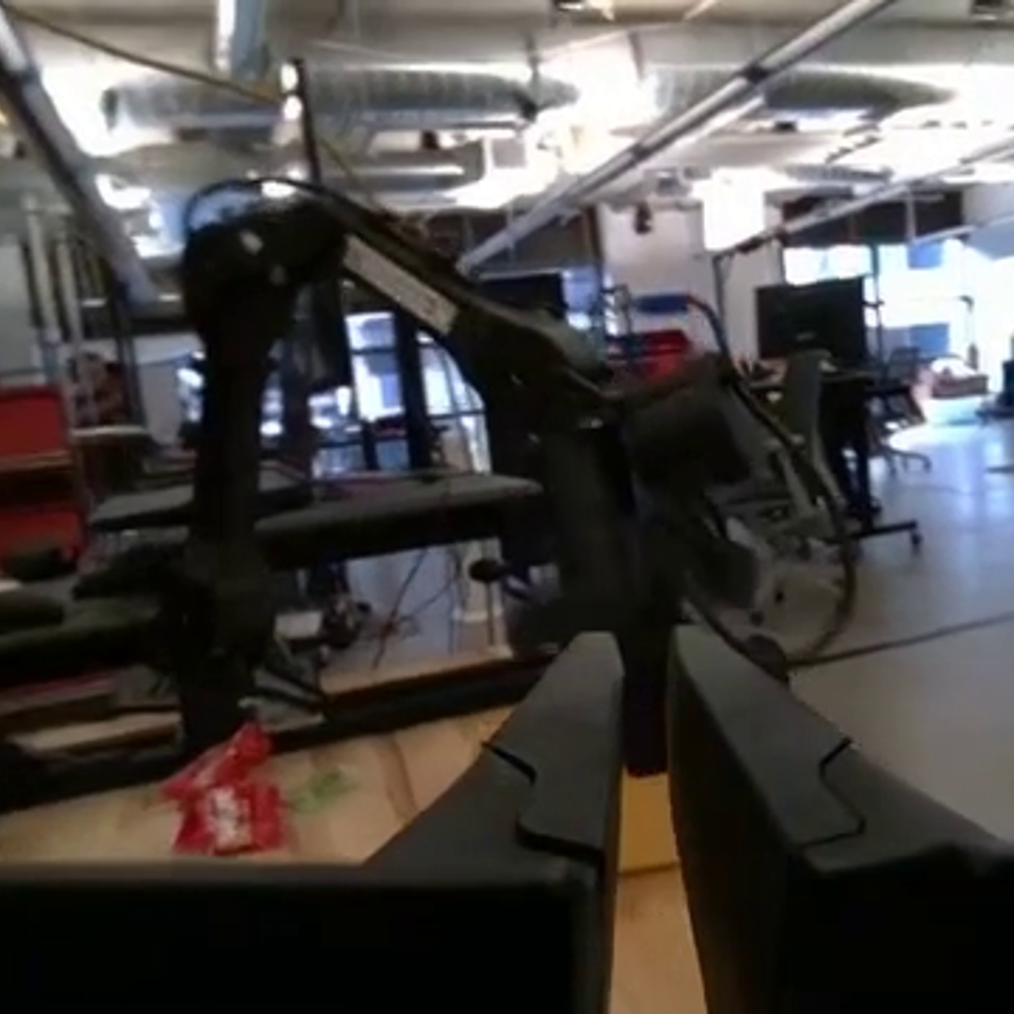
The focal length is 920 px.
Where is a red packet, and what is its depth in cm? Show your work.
Location: (238, 756)
Edge pixels: (176, 798), (266, 736)
Size in pixels = √((266 − 176)² + (798 − 736)²) = 109 px
Physical size ≈ 7.6 cm
Distance from the camera = focal length × physical size ÷ size in pixels = 920 × 7.6 ÷ 109 = 64.1 cm
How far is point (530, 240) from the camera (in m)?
5.307
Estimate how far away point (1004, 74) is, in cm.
478.1
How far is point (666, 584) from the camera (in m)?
0.498
